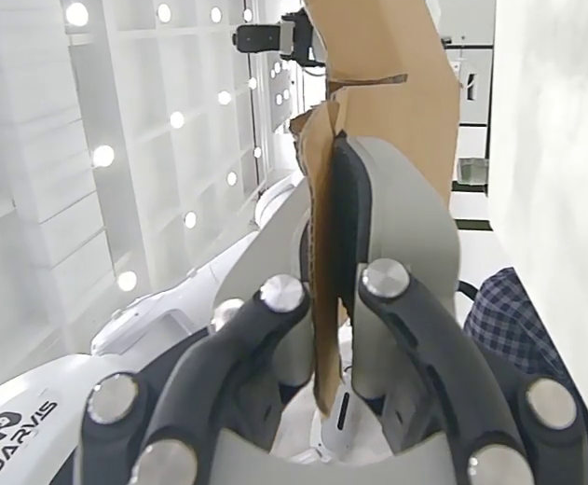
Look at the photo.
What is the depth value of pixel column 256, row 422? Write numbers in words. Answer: Eight centimetres
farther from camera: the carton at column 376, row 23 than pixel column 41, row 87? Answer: No
